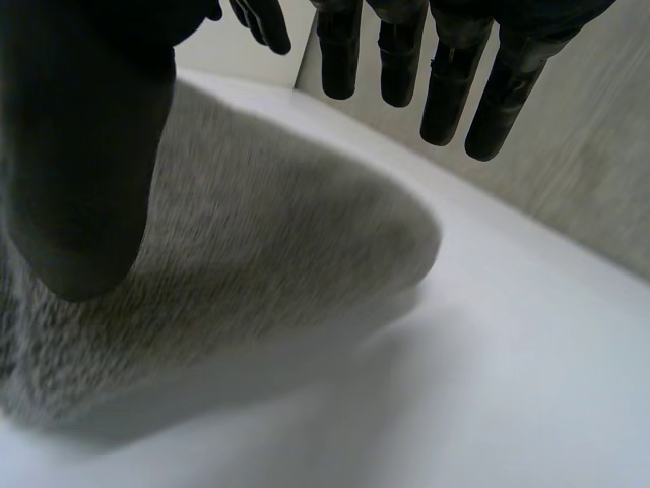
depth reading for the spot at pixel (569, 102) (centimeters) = 54.5
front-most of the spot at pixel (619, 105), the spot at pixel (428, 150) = spot at pixel (619, 105)
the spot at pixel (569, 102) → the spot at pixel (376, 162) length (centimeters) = 27.5
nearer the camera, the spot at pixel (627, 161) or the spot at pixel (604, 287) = spot at pixel (604, 287)
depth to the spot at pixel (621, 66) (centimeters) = 50.2
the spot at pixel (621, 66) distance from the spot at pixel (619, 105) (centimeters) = 4.7
